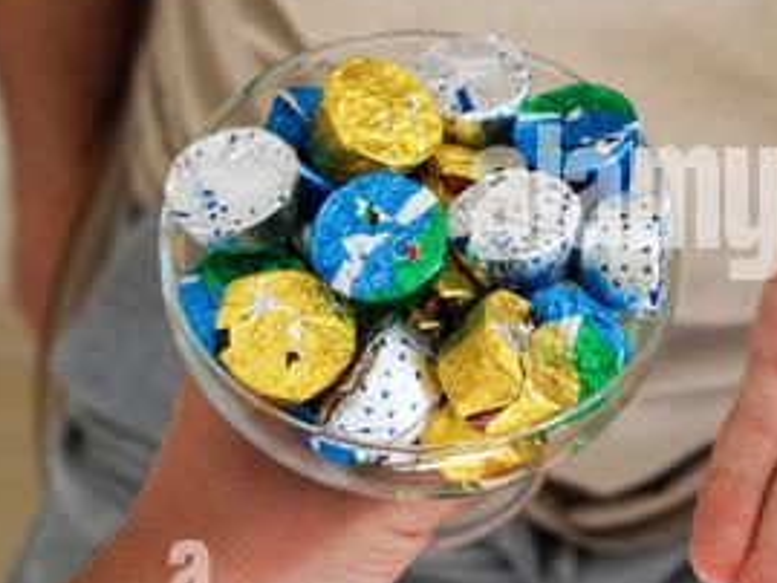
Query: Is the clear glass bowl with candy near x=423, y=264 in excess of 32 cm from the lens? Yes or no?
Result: yes
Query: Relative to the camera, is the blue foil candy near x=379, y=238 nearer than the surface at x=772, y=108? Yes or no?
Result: yes
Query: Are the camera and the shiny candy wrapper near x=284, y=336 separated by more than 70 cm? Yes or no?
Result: no
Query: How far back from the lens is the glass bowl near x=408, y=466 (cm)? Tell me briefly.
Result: The depth is 52.0 cm.
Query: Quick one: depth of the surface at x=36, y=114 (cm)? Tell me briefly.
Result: Looks like 77.7 cm.
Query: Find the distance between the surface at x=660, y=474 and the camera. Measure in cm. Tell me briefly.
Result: Depth: 70.4 cm.
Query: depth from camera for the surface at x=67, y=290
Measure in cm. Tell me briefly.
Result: Around 77.6 cm.
